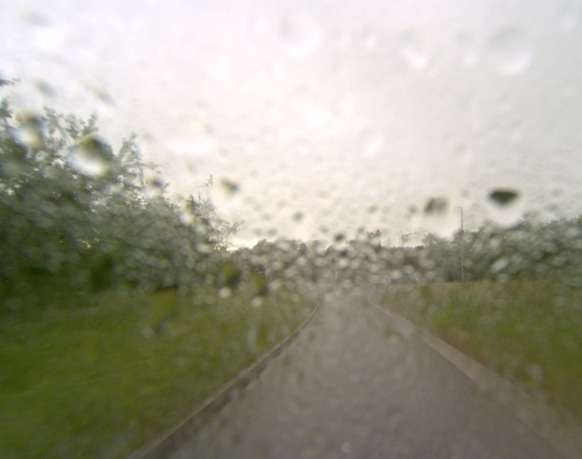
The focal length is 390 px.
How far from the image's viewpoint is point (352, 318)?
16581 millimetres

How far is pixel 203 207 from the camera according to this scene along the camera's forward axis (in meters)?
25.9

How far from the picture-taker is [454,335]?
8676 millimetres

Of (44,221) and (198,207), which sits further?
(198,207)

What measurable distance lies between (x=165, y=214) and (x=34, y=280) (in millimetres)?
13592

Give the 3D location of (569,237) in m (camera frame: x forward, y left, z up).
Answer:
(33.18, -26.65, -0.51)

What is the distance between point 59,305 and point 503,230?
71555 mm

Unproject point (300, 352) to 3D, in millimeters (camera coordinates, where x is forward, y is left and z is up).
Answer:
(9438, -293, -3049)

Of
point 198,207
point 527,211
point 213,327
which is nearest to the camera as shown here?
point 213,327

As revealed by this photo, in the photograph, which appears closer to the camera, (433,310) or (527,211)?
(433,310)

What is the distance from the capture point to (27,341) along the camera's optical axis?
6.44 metres

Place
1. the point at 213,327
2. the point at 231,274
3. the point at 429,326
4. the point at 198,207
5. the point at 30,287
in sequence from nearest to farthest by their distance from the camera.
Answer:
the point at 213,327, the point at 429,326, the point at 30,287, the point at 198,207, the point at 231,274

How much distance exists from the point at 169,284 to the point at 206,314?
544 inches

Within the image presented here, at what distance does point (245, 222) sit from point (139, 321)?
16.7 meters

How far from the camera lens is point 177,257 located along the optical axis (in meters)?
23.4

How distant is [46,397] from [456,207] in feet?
118

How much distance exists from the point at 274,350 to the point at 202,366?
304 centimetres

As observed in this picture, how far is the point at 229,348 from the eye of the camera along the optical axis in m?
7.10

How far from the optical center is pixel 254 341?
29.7ft

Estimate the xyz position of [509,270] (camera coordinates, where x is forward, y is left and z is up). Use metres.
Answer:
(45.60, -28.23, -4.98)

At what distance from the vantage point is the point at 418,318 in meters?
13.4

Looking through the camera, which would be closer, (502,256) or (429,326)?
(429,326)

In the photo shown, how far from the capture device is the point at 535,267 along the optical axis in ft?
123
